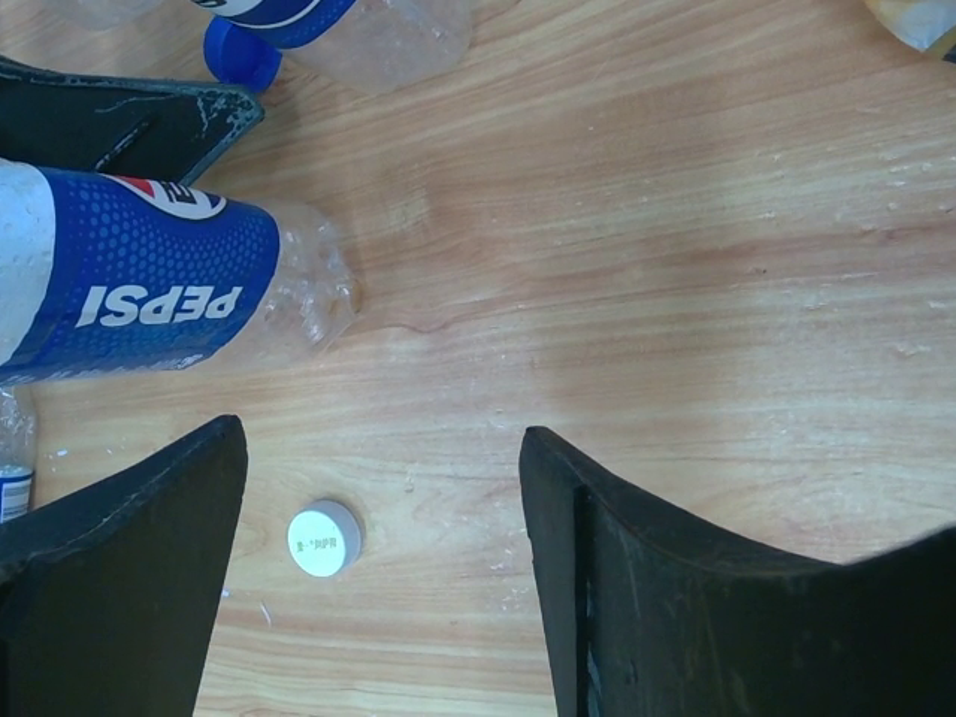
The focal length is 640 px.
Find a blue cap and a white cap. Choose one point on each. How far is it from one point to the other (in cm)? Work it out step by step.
Blue cap: at (242, 60), depth ≈ 25.5 cm
White cap: at (326, 537), depth ≈ 26.4 cm
Difference across the image ≈ 19.6 cm
Depth difference = 26.4 - 25.5 = 0.9 cm
Total distance = √(difference across the image² + depth difference²) = √(19.6² + 0.9²) = 19.6 cm
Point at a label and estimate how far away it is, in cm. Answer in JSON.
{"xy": [168, 250], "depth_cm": 16.1}
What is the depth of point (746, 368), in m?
0.203
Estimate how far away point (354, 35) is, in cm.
19.0
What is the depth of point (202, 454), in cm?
11.9
